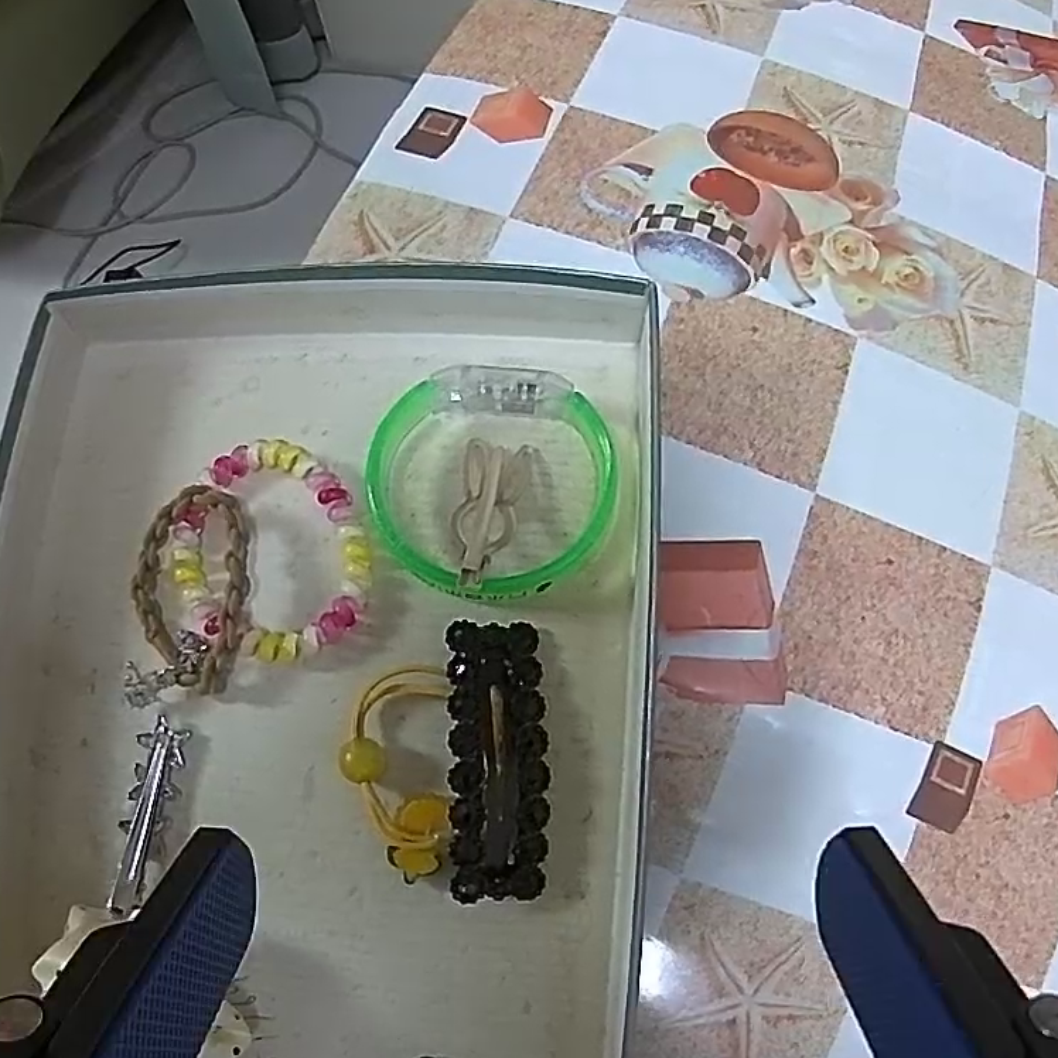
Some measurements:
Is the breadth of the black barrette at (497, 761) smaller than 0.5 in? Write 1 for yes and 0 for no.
0

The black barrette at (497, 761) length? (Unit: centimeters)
It measures roughly 8.0 cm.

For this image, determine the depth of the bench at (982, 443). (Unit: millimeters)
278 mm from the camera.

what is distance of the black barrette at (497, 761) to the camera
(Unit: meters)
0.246 m.

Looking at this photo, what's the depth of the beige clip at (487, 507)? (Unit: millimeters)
It's about 269 mm away.

